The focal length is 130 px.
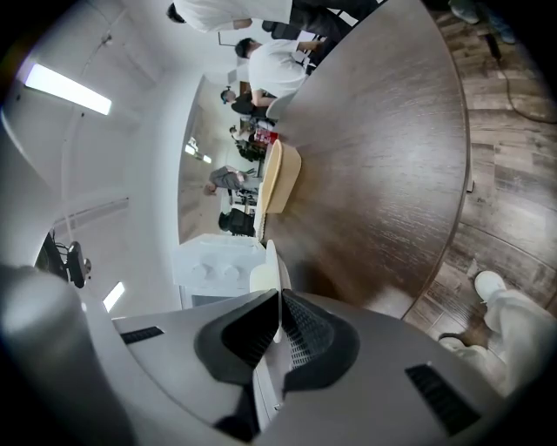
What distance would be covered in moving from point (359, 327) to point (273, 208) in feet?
0.890

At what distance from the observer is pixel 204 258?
27.0 cm

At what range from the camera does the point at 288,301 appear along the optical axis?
0.304 ft

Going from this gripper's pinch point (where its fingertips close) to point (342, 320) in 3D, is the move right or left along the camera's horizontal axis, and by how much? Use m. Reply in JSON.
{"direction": "right", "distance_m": 0.039}

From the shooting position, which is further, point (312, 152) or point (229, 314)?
point (312, 152)

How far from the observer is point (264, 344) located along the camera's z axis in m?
0.074

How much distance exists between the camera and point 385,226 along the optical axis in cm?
8.3

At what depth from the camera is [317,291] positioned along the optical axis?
15.6 cm

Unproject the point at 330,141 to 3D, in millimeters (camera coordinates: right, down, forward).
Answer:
(65, -110, 152)

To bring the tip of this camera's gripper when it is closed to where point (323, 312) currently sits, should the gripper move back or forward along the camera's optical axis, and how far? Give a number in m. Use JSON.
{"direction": "back", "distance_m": 0.039}

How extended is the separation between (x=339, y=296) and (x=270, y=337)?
79 millimetres

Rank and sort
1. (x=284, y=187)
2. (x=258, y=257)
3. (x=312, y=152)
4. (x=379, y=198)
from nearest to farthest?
(x=379, y=198) → (x=312, y=152) → (x=284, y=187) → (x=258, y=257)

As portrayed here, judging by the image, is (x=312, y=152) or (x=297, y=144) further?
(x=297, y=144)

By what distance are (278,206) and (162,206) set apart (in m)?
2.747

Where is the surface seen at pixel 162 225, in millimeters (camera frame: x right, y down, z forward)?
(-2283, 16, 2027)

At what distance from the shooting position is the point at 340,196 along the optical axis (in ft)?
0.438

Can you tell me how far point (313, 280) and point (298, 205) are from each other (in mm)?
129

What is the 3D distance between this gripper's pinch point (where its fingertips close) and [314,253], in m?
0.086

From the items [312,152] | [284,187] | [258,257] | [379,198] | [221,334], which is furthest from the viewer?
[258,257]

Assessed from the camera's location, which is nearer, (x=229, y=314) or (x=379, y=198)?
(x=229, y=314)

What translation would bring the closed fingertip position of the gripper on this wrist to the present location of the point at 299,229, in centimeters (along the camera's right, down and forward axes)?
(3.9, -4.4, 11.5)

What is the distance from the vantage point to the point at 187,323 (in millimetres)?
47

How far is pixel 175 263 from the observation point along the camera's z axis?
0.253 meters

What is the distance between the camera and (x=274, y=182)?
0.793ft

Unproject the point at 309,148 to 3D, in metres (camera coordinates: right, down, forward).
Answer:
(0.049, -0.132, 0.208)

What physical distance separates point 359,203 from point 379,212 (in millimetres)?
23

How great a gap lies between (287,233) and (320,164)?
0.490ft
